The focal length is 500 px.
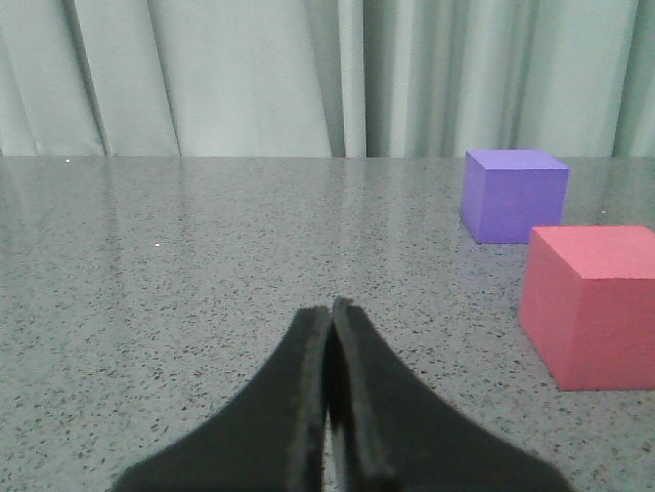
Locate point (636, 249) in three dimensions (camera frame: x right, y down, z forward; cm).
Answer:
(14.6, 1.2, 24.3)

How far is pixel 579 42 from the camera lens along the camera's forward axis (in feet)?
1.907

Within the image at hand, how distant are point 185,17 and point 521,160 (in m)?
0.423

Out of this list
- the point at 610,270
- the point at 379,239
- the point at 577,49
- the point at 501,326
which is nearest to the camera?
the point at 610,270

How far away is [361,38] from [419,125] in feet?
0.433

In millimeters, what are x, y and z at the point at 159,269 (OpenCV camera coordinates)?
(-120, 31, 358)

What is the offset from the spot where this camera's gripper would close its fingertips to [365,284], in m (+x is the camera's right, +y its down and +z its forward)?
(0.025, 0.006, 0.217)

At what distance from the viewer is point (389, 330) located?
0.931 ft

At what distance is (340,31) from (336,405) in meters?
0.559

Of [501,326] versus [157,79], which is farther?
[157,79]

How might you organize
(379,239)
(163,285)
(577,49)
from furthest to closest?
(577,49), (379,239), (163,285)

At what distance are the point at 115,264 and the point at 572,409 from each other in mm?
300

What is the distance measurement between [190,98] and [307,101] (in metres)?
0.146

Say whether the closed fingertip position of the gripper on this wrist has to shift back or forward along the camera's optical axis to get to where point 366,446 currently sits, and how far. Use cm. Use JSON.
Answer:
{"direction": "back", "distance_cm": 5.6}

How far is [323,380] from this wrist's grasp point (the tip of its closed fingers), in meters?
0.025

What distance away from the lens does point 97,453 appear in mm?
206

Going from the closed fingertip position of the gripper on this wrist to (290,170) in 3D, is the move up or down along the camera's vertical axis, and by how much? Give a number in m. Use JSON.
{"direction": "up", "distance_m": 0.097}

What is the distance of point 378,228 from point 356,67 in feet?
0.873

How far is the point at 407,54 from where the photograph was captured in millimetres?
602

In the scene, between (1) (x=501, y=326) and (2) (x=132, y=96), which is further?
(2) (x=132, y=96)

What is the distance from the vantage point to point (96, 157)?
2.126ft

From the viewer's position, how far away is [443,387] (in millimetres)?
239

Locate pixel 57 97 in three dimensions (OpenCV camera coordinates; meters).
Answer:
(-0.328, -0.154, 0.619)

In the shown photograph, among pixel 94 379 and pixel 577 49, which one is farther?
pixel 577 49

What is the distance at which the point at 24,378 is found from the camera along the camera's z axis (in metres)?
0.249

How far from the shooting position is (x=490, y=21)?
0.579 meters

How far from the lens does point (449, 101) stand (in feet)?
2.132
